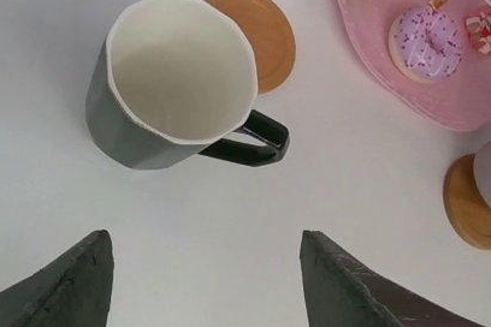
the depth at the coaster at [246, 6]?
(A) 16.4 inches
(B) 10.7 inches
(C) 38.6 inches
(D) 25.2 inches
A
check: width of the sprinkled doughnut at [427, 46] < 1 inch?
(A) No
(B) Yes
A
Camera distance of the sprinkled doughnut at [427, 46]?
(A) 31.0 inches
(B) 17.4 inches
B
